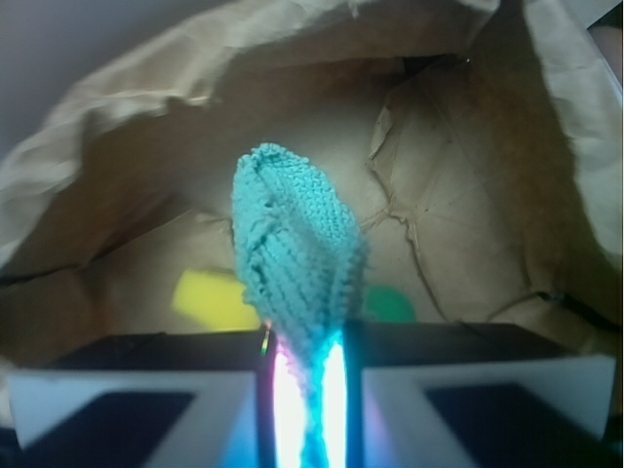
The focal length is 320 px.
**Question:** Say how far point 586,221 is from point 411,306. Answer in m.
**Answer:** My estimate is 0.12 m.

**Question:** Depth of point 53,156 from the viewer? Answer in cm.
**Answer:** 10 cm or so.

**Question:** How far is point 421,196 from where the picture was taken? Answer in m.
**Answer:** It's about 0.20 m away.

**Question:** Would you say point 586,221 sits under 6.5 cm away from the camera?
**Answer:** no

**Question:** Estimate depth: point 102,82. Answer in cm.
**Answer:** Looks like 10 cm.

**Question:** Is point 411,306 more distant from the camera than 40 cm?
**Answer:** no

